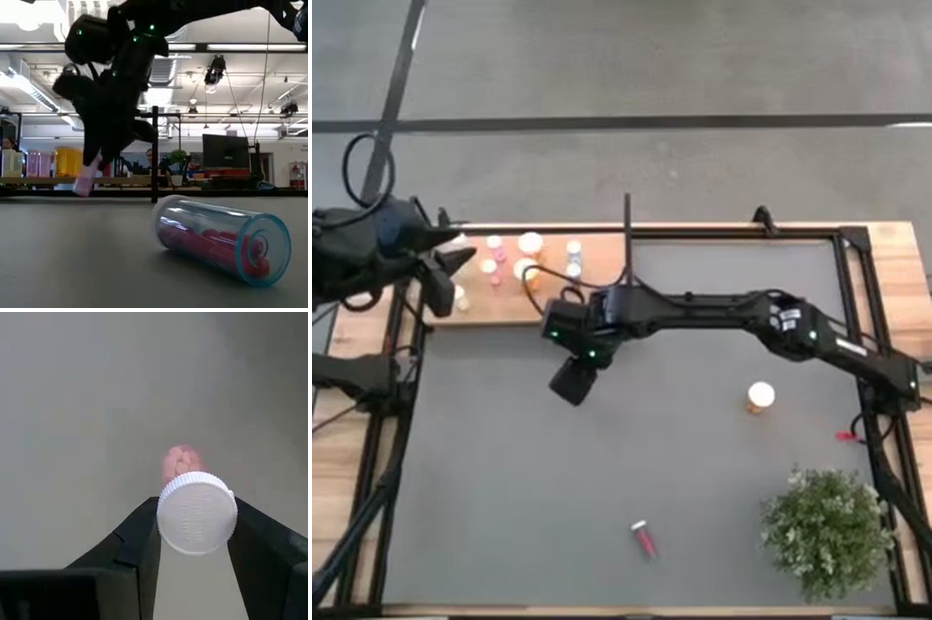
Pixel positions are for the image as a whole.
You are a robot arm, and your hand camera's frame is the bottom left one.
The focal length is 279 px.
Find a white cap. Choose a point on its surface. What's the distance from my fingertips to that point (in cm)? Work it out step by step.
Where the fingertips would meet: pixel (197, 512), depth ≈ 10.9 cm
White cap: pixel (197, 514), depth ≈ 7.6 cm
Forward = object depth - fingertip depth = 7.6 - 10.9 = -3.3 cm
Right of the fingertips ≈ -0.3 cm
Down from the fingertips ≈ -0.5 cm
Total distance = sqrt(forward^2 + right^2 + down^2) = sqrt((-3.3)^2 + (-0.3)^2 + (-0.5)^2) = 3.4 cm
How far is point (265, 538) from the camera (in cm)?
7.3
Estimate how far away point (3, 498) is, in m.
0.184
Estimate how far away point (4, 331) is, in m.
0.173
